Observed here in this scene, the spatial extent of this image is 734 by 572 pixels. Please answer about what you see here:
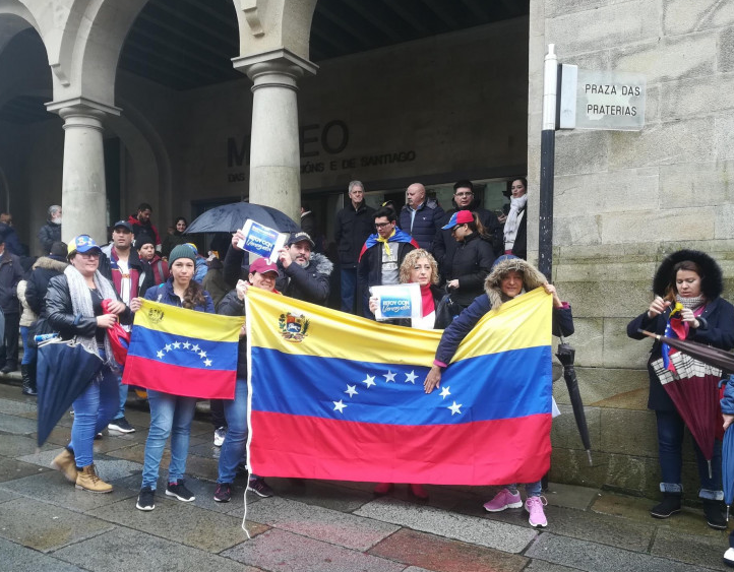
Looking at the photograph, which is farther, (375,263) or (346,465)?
(375,263)

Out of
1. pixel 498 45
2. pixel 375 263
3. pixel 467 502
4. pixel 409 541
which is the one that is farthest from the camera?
pixel 498 45

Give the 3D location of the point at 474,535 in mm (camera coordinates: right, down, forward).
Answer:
(717, 1671, 4258)

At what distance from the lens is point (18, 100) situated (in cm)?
1698

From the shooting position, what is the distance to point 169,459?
19.6ft

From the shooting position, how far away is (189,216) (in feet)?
52.9

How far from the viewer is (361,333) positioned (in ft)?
16.1

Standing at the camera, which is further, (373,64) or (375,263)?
(373,64)

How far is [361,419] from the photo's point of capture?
4.85 meters

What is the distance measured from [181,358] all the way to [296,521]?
1548 mm

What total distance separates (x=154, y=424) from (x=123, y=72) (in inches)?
484

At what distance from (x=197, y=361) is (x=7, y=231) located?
7998mm

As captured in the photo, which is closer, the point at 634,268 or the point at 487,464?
the point at 487,464

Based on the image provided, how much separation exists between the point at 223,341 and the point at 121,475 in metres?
1.58

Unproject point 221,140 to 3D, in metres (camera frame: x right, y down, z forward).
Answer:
(-3.57, -3.56, 15.65)

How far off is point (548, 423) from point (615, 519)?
3.12 ft

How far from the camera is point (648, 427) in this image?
5.22 m

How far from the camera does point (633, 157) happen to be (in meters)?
5.45

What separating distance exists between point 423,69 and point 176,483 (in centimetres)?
993

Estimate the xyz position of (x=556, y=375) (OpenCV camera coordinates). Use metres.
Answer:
(1.57, 0.74, 5.26)

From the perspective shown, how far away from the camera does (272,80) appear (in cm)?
766

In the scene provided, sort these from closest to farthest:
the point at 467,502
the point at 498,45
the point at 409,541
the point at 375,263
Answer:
1. the point at 409,541
2. the point at 467,502
3. the point at 375,263
4. the point at 498,45

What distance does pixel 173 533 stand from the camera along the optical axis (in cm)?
424
